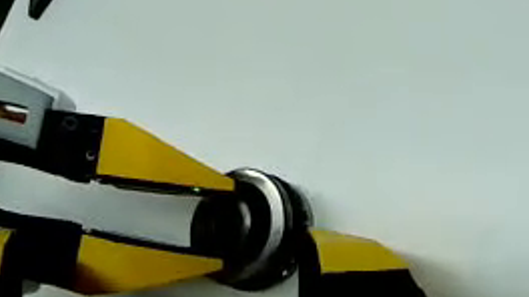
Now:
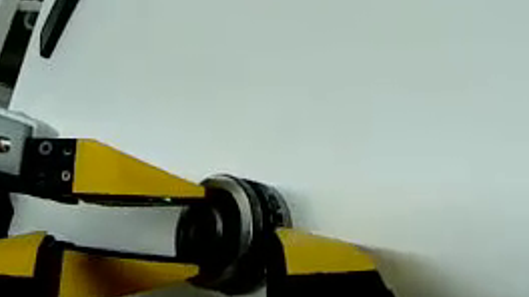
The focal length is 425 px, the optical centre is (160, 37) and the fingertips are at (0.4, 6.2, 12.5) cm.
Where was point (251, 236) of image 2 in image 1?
[281, 234]
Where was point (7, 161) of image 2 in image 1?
[22, 132]
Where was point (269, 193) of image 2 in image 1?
[295, 191]
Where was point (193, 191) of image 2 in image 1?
[223, 184]
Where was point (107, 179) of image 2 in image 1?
[135, 163]
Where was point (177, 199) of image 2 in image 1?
[204, 190]
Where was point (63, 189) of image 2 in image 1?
[85, 169]
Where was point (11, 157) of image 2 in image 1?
[27, 128]
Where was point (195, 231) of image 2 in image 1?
[216, 224]
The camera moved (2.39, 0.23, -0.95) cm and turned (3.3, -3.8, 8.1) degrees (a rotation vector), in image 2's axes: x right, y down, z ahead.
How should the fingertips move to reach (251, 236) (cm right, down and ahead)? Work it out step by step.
In image 1: (281, 234)
Lens distortion: too large to triangulate
Estimated depth ≈ 11.7 cm
Right of the camera ≈ 2.8 cm
Down from the camera ≈ 6.0 cm
Offset = (right, down, depth) − fingertips = (2.8, 6.0, 11.7) − (0.4, 6.2, 12.5) = (2.4, -0.2, -0.8) cm
Would the fingertips close on that exact spot? maybe
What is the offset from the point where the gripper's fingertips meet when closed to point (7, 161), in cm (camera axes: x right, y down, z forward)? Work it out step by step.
In image 1: (22, 132)
Lens distortion: too large to triangulate
Estimated depth ≈ 15.1 cm
Right of the camera ≈ -5.9 cm
Down from the camera ≈ 4.8 cm
Offset = (right, down, depth) − fingertips = (-5.9, 4.8, 15.1) − (0.4, 6.2, 12.5) = (-6.3, -1.4, 2.6) cm
Would the fingertips close on that exact spot? no
